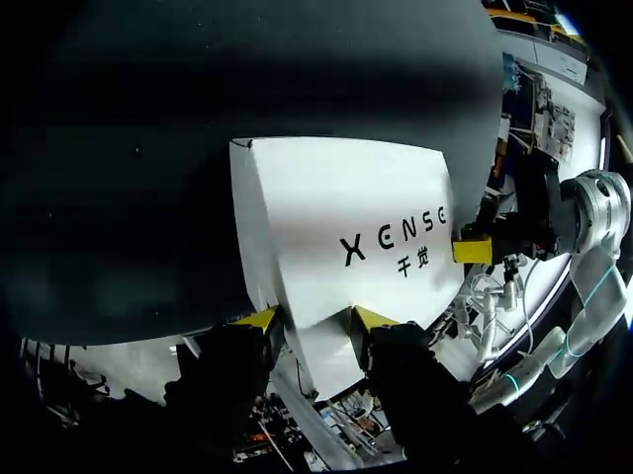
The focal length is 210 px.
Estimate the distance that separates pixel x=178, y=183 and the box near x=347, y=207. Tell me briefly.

Close to 111 mm.

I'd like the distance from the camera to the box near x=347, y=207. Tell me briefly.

I'd say 118 mm.

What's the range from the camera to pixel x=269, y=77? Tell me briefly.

Approximately 110 mm.

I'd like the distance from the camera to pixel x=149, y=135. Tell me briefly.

Somewhere near 88 mm.

